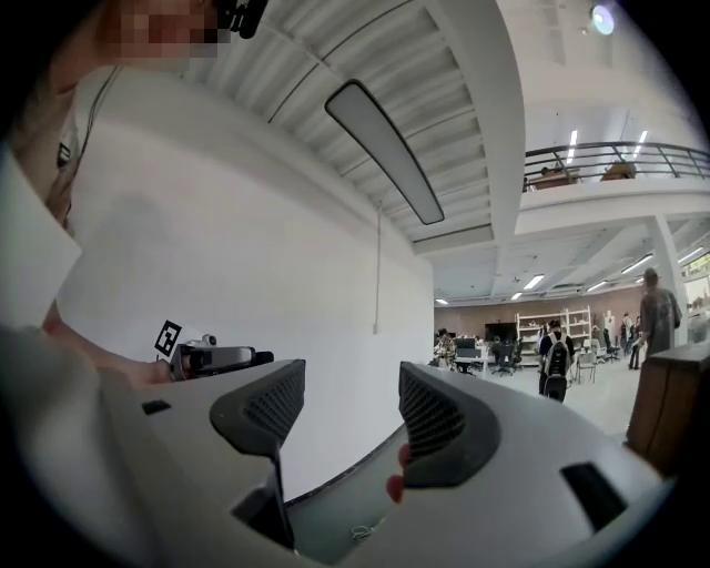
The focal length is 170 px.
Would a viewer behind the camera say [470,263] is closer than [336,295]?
No

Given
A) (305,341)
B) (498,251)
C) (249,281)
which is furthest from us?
(498,251)

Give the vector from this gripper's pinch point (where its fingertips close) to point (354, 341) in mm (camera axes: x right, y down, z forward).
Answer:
(-23, 385, 1097)

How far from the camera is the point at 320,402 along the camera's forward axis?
2.968ft

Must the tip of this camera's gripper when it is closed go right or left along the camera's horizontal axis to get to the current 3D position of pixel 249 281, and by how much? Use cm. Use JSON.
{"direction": "left", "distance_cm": 49.8}

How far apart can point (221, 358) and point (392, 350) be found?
5.286 feet

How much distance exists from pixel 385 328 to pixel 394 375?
0.54 m

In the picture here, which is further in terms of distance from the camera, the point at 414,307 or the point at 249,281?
the point at 414,307

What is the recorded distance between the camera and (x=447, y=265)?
3018 mm

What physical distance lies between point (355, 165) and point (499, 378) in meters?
5.47

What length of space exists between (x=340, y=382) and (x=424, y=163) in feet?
5.65

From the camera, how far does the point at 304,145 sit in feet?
3.26

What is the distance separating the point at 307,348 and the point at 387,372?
960mm

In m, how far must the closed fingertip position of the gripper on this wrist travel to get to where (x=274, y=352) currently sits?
0.82

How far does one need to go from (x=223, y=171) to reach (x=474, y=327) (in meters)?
6.05

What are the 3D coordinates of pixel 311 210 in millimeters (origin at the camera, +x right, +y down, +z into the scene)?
(-307, -466, 1019)

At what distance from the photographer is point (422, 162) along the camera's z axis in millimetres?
1086

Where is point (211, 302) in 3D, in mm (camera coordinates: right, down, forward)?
(-603, 83, 557)

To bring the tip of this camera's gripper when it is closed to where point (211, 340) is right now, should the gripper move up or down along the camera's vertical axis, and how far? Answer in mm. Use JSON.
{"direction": "down", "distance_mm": 56}

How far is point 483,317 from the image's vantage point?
4.40 meters

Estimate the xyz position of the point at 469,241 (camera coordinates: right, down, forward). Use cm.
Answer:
(139.3, -51.1, 185.2)

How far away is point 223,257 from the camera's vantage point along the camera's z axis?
0.61 meters

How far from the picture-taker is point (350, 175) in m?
1.28

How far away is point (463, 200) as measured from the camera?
4.617 ft

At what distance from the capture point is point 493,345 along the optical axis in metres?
3.89

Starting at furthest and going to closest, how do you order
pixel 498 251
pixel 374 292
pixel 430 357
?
pixel 430 357 > pixel 498 251 > pixel 374 292

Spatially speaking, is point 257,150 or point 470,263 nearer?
point 257,150
